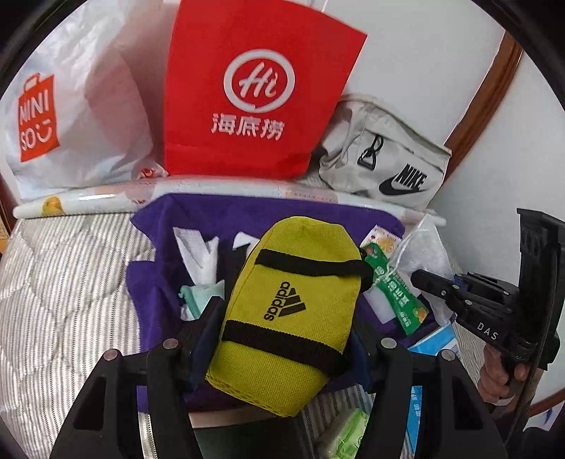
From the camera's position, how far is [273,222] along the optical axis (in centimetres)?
26.7

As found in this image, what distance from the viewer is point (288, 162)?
32.0cm

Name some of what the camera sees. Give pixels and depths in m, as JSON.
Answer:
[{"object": "yellow pouch", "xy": [292, 311], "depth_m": 0.093}]

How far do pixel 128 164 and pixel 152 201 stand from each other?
0.08 metres

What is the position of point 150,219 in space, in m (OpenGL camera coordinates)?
(-0.134, 0.027, -0.197)

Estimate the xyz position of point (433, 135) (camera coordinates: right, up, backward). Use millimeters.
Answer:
(444, 315, -447)

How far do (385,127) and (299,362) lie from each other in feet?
1.20

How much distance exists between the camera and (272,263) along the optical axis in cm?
11.0

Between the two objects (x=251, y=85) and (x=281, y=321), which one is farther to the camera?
(x=251, y=85)

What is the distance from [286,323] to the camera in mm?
90

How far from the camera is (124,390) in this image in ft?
0.16

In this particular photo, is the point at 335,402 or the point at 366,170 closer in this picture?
the point at 335,402

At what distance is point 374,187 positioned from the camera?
1.146 ft

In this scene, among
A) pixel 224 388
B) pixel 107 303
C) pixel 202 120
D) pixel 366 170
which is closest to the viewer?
pixel 224 388

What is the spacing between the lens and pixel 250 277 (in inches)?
4.18

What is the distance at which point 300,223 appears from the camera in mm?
129

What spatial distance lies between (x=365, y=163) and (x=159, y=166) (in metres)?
0.33
